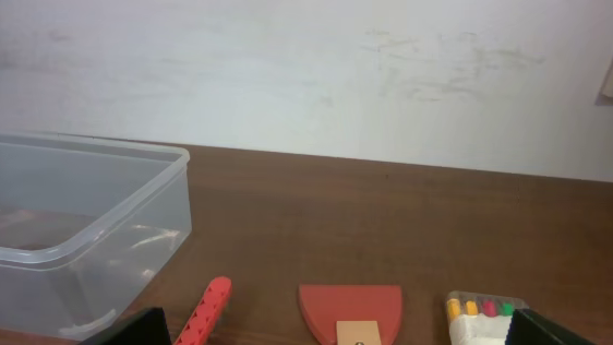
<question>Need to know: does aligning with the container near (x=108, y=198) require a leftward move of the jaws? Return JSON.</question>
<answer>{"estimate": true}</answer>
